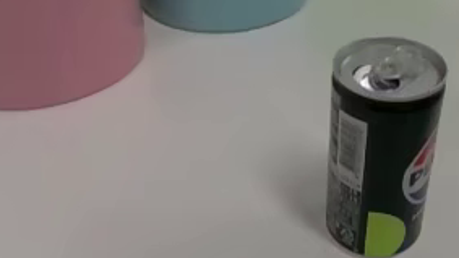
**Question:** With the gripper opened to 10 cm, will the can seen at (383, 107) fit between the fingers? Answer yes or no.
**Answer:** Yes

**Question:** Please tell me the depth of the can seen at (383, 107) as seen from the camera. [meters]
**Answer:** About 0.274 m

